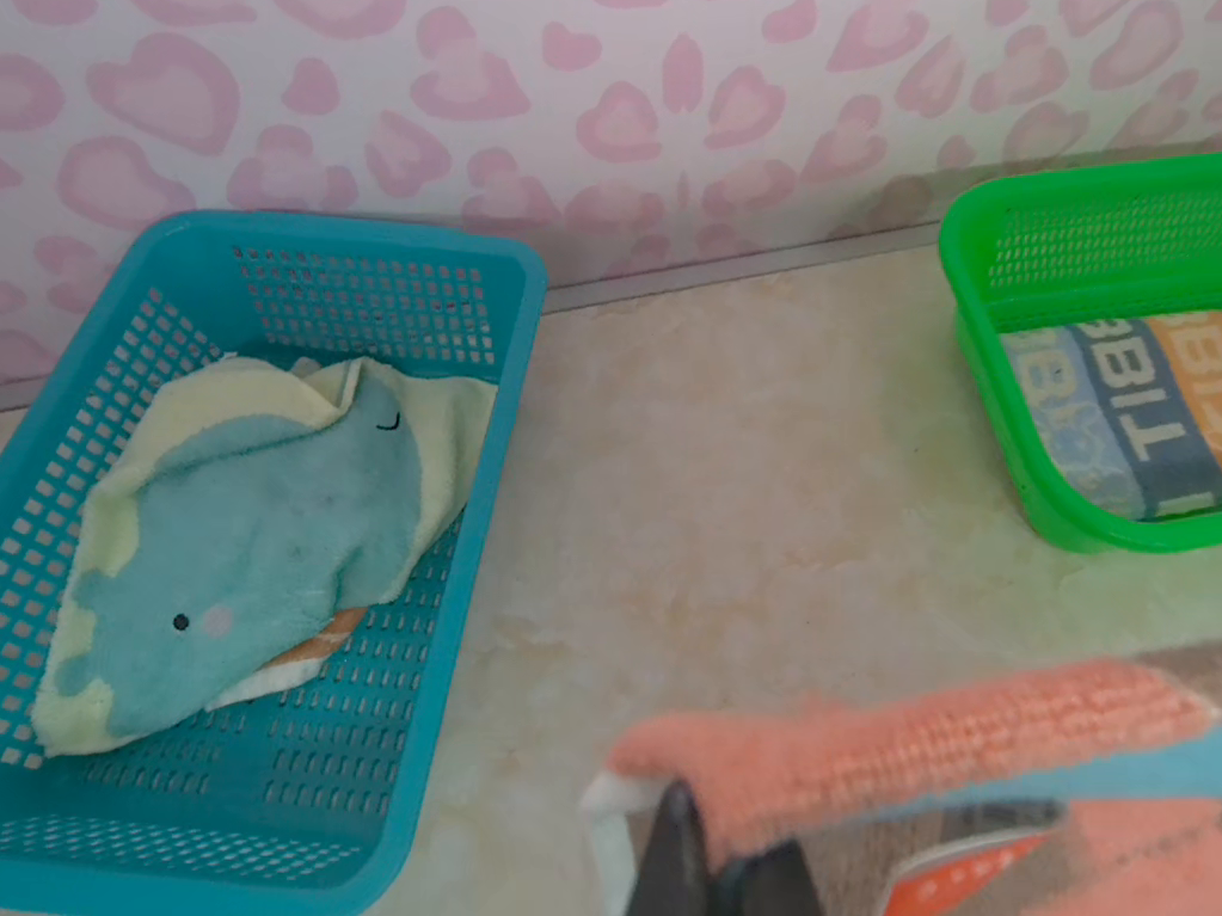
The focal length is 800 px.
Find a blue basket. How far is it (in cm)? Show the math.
Position in the image: (247, 813)
Edge pixels: (81, 915), (252, 215)
Apparent size = sqrt((252 - 81)^2 + (915 - 215)^2) = 721 px
True size ≈ 35.6 cm
Depth = focal length * true size / apparent size = 800 * 35.6 / 721 = 39.5 cm
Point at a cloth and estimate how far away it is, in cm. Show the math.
Position in the image: (271, 505)
Edge pixels: (83, 520), (391, 600)
Apparent size = sqrt((391 - 83)^2 + (600 - 520)^2) = 318 px
True size ≈ 17.5 cm
Depth = focal length * true size / apparent size = 800 * 17.5 / 318 = 44.0 cm
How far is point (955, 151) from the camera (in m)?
0.650
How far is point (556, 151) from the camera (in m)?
0.556
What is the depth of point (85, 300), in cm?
55.3
